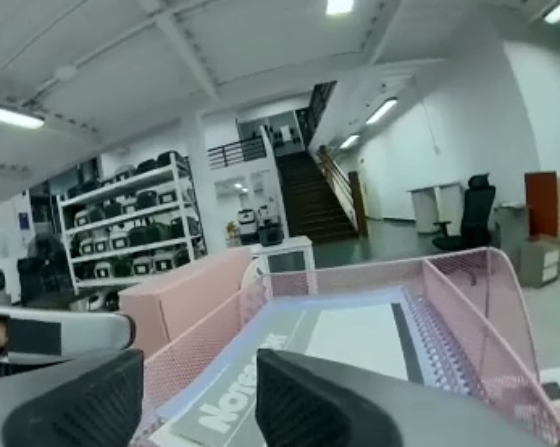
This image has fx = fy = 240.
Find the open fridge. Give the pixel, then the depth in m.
I can't find the open fridge in this picture.
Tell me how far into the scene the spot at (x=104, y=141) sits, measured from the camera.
2.94 meters
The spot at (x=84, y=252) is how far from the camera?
2.79 meters
